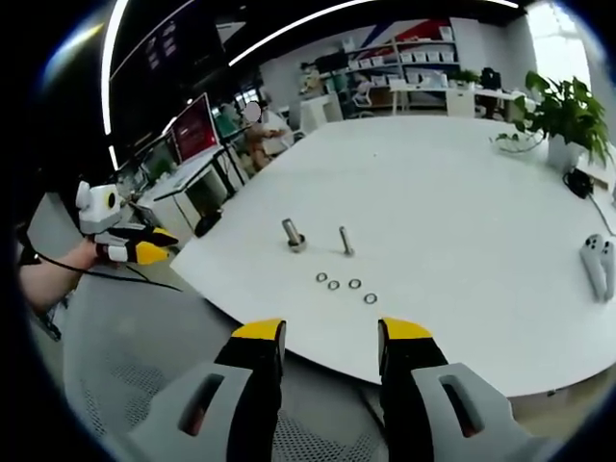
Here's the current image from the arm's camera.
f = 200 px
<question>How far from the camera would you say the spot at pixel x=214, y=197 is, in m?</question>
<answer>2.132</answer>
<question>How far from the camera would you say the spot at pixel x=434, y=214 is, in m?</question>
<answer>0.355</answer>
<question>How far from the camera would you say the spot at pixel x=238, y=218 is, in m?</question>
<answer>0.573</answer>
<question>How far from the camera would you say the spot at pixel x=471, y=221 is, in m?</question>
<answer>0.311</answer>
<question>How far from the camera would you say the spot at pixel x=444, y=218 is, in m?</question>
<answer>0.339</answer>
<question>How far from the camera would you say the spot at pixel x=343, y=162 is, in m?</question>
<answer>0.639</answer>
